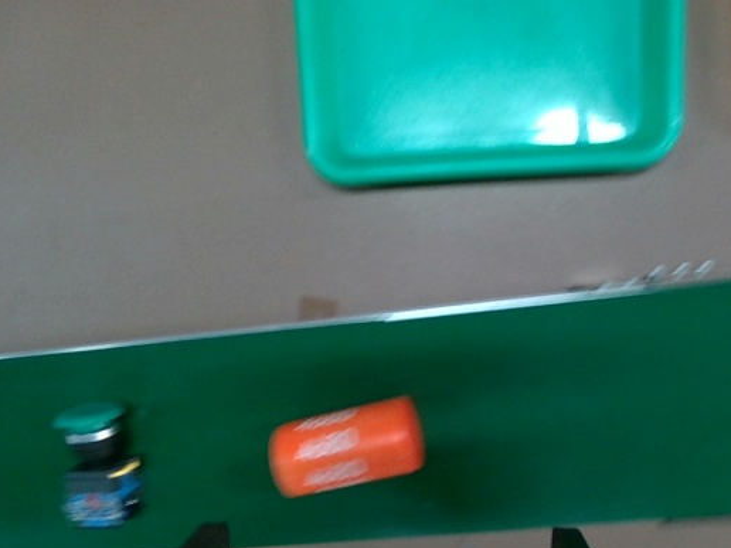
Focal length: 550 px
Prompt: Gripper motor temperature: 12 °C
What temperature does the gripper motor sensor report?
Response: The gripper motor temperature is 12 °C.

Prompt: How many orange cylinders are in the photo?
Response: Just one

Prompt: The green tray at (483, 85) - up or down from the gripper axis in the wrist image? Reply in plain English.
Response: Aiming the end effector at the green tray at (483, 85) requires, in the camera image, a move up.

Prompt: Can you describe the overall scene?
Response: A green strip runs across the lower part of the view, holding an orange cylinder with white markings and a push-button switch with a green cap. Above it is a plain greyish-brown surface with a shiny green tray on it. The picture is a little blurry, and dark gripper tips peek in at the bottom edge.

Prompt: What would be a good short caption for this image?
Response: Items on a conveyor near a tray

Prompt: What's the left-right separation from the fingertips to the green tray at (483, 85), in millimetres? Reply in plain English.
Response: The side-to-side move that centers the gripper on the green tray at (483, 85) is 50mm to the right.

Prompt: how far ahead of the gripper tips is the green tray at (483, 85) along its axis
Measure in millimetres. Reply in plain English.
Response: Counting only the direction the gripper points, the green tray at (483, 85) is ahead of the jaw tips by 245mm.

